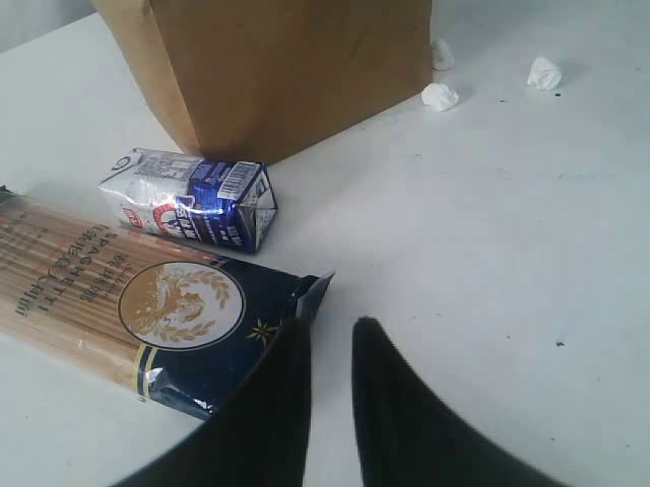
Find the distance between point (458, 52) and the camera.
The camera is 48.0 cm from point (458, 52).
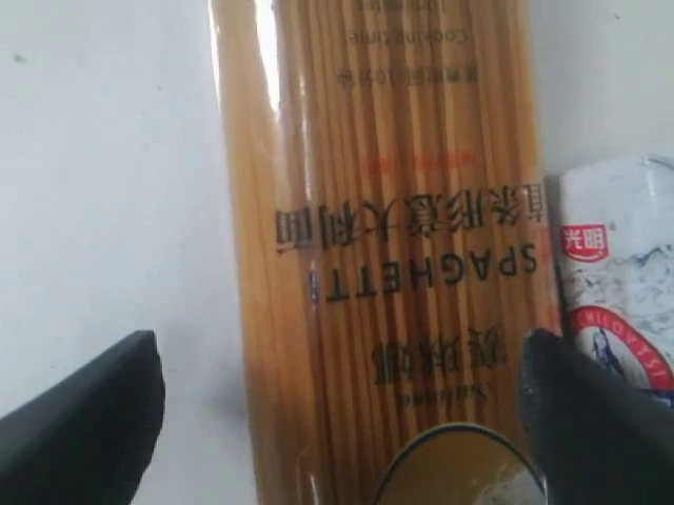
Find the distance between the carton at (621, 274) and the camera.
The camera is 13.5 cm from the carton at (621, 274).
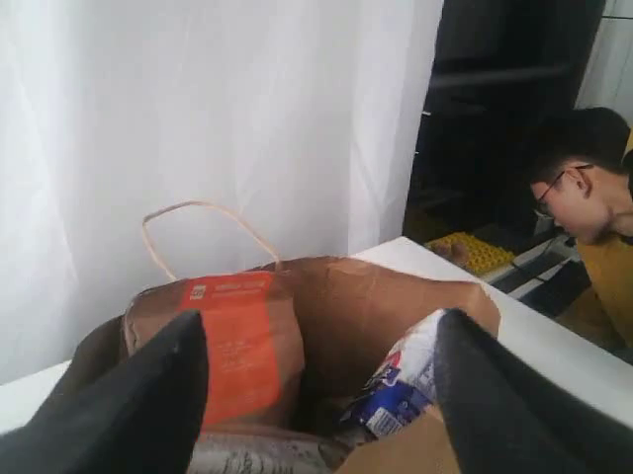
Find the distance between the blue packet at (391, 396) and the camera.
The camera is 27.6 cm from the blue packet at (391, 396).
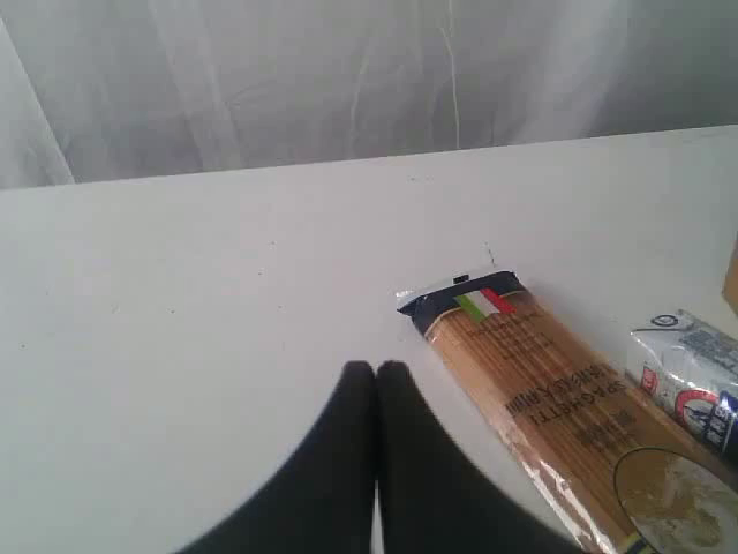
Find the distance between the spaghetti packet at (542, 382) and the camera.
The camera is 32.9 cm from the spaghetti packet at (542, 382).
